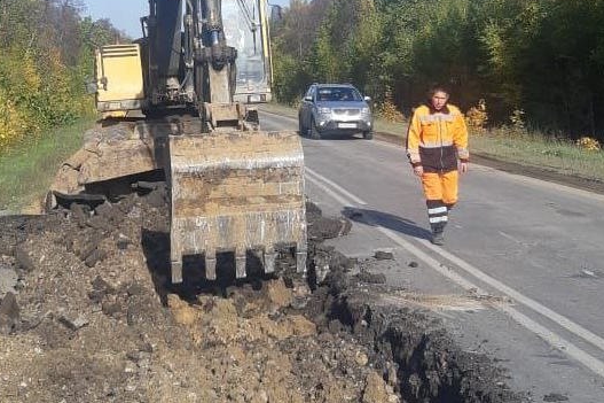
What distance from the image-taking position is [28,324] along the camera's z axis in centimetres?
788

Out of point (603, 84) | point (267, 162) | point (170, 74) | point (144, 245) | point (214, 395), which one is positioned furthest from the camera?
point (603, 84)

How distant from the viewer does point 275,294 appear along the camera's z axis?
339 inches

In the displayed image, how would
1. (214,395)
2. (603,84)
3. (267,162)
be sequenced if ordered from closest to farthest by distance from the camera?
(214,395), (267,162), (603,84)

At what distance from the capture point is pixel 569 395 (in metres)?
5.69

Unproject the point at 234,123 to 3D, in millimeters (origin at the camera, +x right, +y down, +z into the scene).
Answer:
(-759, -873, 9536)

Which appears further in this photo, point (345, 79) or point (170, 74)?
point (345, 79)

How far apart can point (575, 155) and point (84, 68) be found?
32.0m

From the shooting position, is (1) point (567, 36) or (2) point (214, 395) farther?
(1) point (567, 36)

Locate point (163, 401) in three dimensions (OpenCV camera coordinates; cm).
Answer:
(-109, 156, 661)

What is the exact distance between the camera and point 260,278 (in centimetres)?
892

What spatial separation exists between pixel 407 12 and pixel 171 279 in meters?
44.5

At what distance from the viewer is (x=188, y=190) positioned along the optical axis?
7779 mm

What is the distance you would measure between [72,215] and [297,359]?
515cm

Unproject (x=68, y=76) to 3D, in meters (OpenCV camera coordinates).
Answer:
(-13.65, -7.30, 49.19)

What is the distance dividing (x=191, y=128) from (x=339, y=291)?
18.5 ft

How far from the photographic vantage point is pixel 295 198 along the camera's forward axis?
8044 mm

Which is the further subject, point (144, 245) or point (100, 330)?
point (144, 245)

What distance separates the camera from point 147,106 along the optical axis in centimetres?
1428

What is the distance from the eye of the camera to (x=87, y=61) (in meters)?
46.4

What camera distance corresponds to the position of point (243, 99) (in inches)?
501

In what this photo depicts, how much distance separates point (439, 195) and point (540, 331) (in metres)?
3.46

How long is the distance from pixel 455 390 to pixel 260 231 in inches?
102
